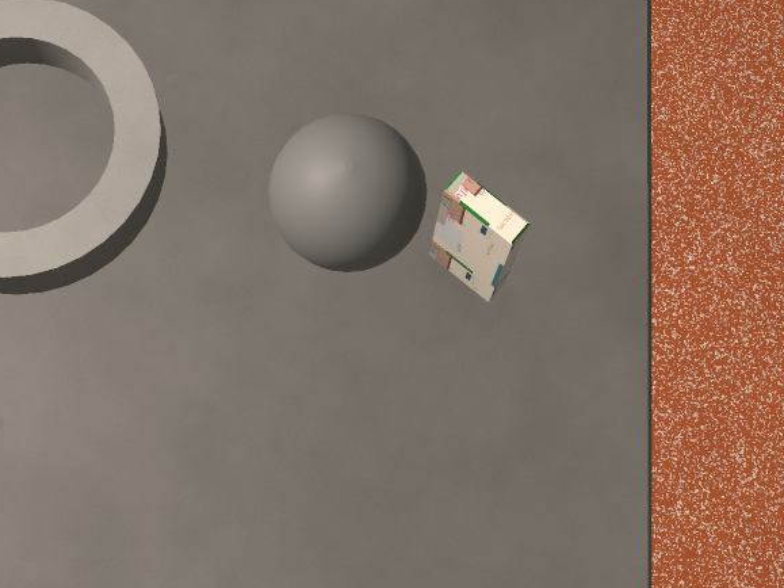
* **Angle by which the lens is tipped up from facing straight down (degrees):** 15°
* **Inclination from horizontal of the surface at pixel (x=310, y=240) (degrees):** 65°
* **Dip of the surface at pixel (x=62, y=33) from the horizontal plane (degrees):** 0°
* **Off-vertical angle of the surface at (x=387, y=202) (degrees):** 52°
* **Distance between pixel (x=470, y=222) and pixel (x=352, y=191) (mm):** 43 millimeters
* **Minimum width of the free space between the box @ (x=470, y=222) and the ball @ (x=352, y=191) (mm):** 6 millimeters
